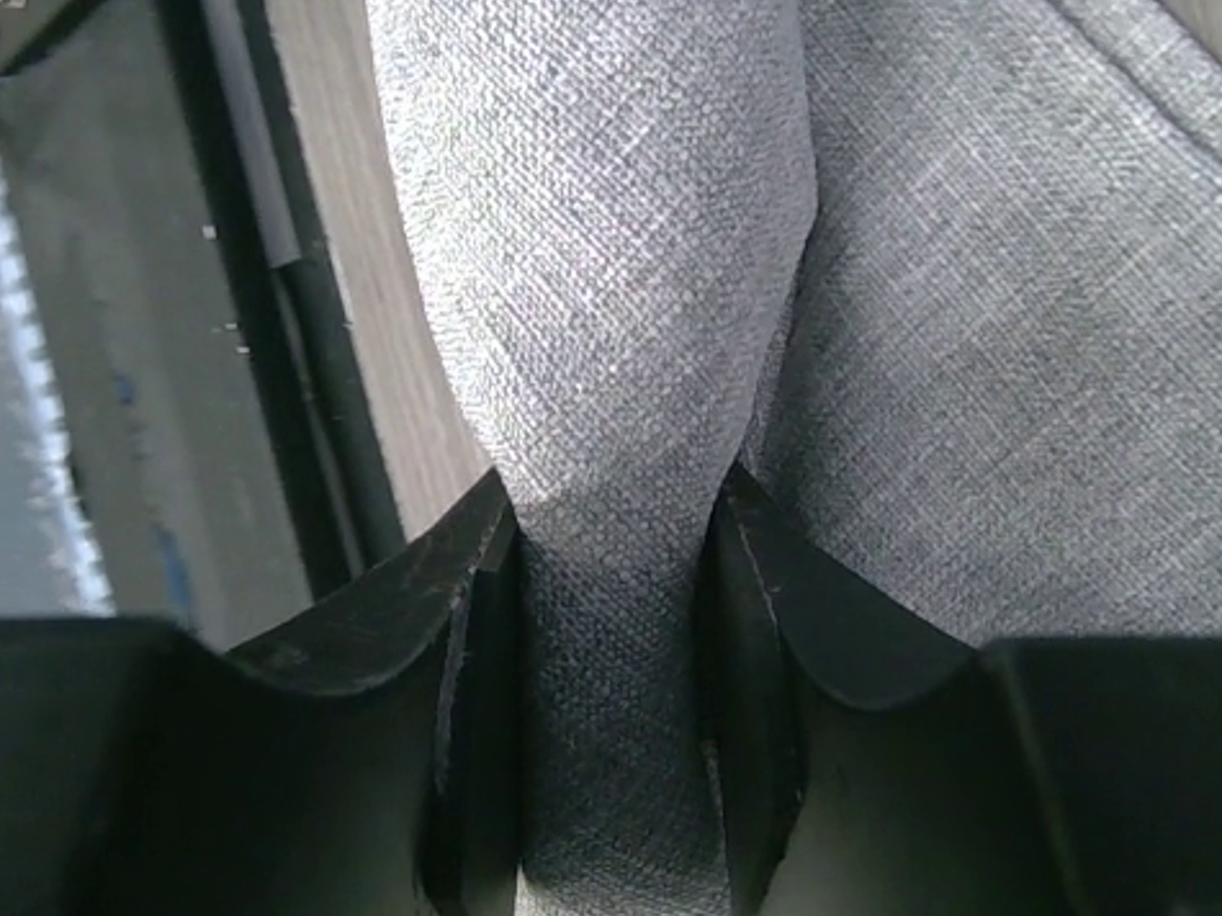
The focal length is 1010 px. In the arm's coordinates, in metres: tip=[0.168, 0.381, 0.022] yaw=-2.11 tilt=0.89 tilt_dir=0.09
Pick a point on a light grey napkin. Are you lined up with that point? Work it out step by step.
Light grey napkin: at (1089, 364)
Where the gripper would land if lowered straight down: (668, 466)
Offset right in the picture ~ 0.061 m
Offset up in the picture ~ 0.024 m
Picture right, in the arm's axes = (cos(yaw), sin(yaw)) = (cos(-2.11), sin(-2.11)) = (-0.513, -0.858)
Picture up, in the arm's axes = (-sin(yaw), cos(yaw)) = (0.858, -0.513)
Move = offset right * picture right + offset up * picture up = 0.061 * (-0.513, -0.858) + 0.024 * (0.858, -0.513) = (-0.011, -0.065) m
New position = tip + move = (0.168, 0.381) + (-0.011, -0.065) = (0.157, 0.316) m
Distance to move = sqrt((-0.011)**2 + (-0.065)**2) = 0.066 m
Lined up (within 0.02 m)? 0.066 >= 0.02, so no
